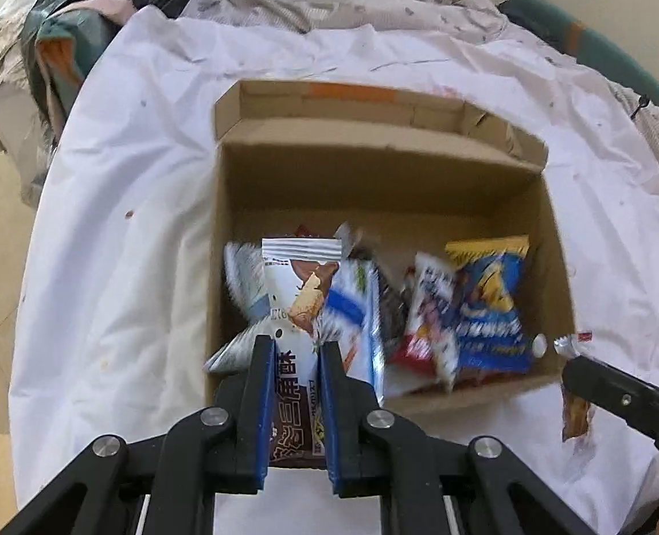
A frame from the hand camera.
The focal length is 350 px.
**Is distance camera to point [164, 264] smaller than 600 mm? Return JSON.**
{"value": true}

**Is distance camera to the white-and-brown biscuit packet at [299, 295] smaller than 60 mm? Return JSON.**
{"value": false}

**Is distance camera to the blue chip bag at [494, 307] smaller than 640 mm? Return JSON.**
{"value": true}

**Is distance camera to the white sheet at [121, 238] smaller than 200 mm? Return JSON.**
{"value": false}

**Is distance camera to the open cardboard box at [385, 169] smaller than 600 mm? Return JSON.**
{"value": true}

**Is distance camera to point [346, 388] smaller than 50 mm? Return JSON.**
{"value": false}

